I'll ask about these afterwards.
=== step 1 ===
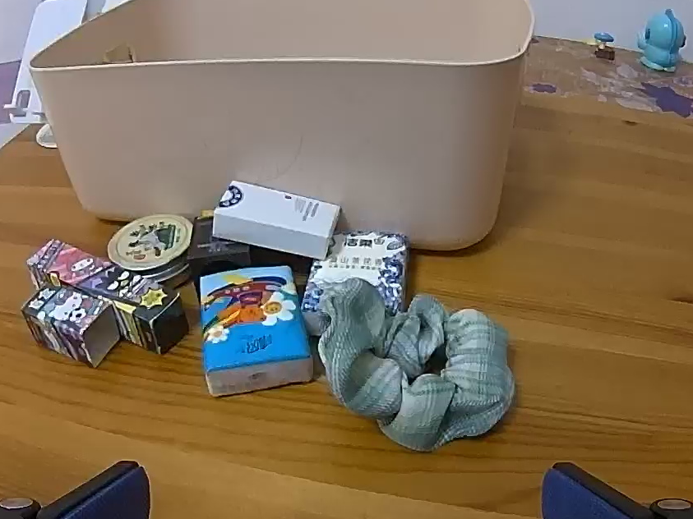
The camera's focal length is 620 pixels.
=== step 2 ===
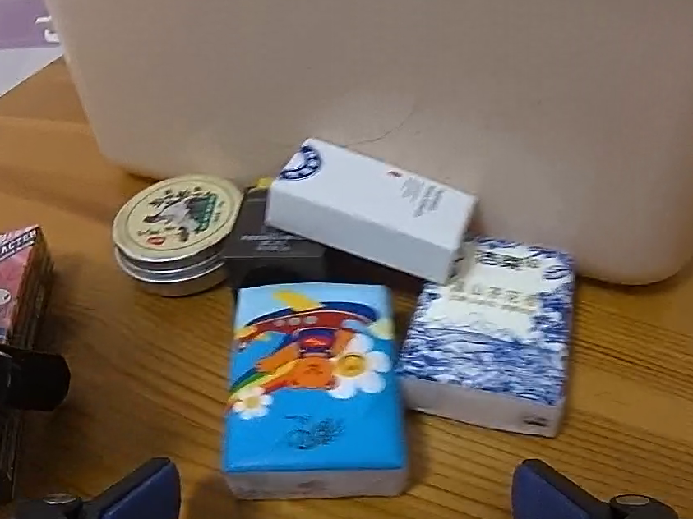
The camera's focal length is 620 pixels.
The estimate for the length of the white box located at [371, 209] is 6.0 cm.
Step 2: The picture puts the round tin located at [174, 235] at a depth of 21.7 cm.
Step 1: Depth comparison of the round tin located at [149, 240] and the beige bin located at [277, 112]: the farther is the round tin.
